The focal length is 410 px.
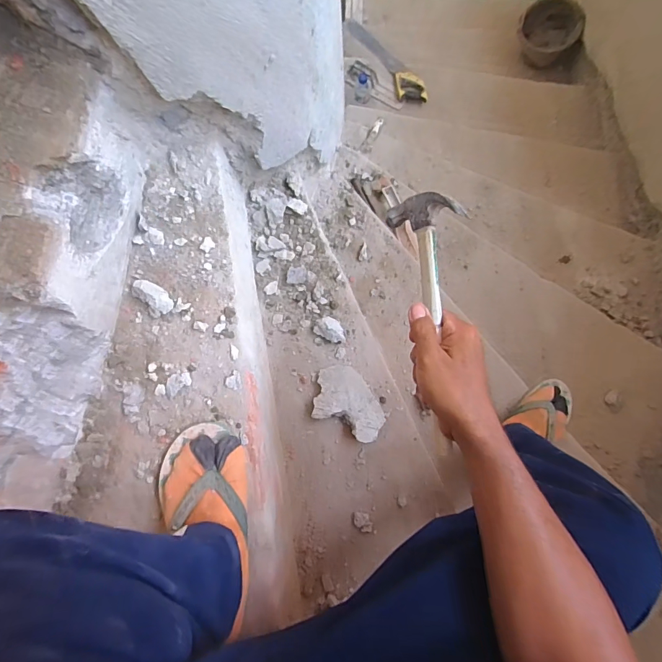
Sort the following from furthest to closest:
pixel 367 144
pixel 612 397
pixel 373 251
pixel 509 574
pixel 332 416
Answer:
pixel 367 144
pixel 612 397
pixel 373 251
pixel 332 416
pixel 509 574

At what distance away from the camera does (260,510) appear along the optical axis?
0.539 metres

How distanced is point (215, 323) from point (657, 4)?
1.644m

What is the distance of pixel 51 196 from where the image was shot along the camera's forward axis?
0.438m

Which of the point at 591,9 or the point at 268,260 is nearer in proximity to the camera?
the point at 268,260

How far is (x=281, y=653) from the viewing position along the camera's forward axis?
0.375 m

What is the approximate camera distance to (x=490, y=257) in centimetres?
108.9

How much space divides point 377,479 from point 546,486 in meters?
0.302

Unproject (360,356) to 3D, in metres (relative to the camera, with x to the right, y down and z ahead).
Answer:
(0.053, 0.046, 0.735)

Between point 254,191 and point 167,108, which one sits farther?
point 254,191

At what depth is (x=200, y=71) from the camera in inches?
17.26

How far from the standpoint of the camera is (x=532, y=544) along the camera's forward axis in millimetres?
345

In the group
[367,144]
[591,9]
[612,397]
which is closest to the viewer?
[612,397]

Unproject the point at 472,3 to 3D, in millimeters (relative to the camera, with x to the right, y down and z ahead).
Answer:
(604, -1404, 1764)

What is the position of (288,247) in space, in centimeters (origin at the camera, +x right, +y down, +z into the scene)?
(-7.7, -15.2, 74.4)

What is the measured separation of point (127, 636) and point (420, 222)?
413 mm

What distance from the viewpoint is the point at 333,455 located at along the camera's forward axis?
722 millimetres

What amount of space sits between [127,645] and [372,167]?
1112 mm

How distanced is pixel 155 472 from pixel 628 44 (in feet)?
6.154

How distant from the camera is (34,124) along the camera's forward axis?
412mm

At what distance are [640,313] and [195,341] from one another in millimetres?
1262

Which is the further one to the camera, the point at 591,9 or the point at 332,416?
the point at 591,9

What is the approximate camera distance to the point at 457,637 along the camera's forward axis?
38.3 cm
